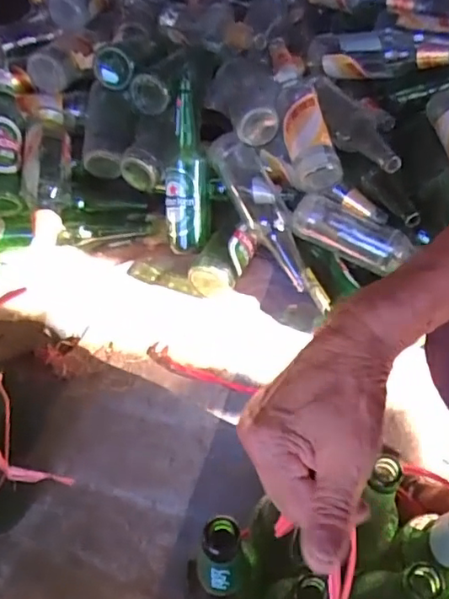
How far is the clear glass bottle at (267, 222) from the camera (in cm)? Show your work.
Edge pixels: (226, 133), (322, 312)
Physical span: about 31.0 cm
Apparent span = sqrt((322 - 226)^2 + (312 - 133)^2) = 203 px
Focal length: about 560 px
Distance = focal length * physical span / apparent span = 560 * 31.0 / 203 = 85.5 cm
